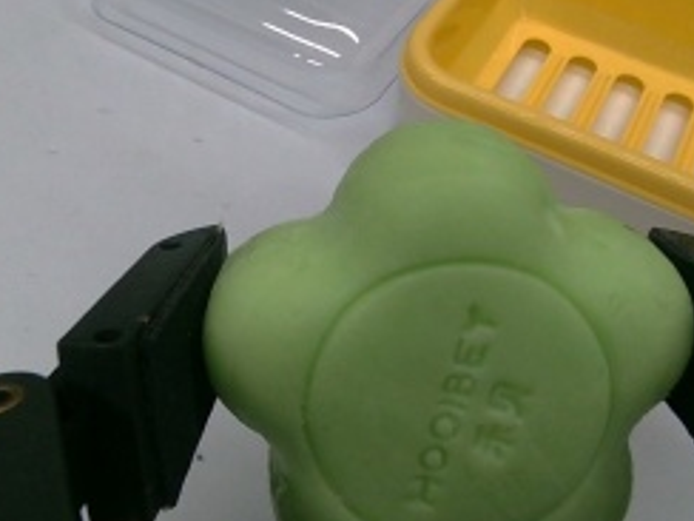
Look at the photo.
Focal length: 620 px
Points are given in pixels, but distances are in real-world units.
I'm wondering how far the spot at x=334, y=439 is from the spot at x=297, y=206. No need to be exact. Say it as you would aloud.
One hundred twenty-eight millimetres
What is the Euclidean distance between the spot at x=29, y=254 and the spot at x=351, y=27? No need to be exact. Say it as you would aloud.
One hundred forty millimetres
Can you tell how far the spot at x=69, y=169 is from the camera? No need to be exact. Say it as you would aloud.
Two hundred three millimetres
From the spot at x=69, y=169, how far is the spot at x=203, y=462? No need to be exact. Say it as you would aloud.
One hundred seven millimetres
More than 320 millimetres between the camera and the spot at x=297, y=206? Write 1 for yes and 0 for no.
0
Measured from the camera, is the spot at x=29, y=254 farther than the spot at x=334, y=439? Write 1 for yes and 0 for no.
1
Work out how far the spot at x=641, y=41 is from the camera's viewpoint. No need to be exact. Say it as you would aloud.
Two hundred nine millimetres
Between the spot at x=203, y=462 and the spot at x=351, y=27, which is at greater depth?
The spot at x=351, y=27
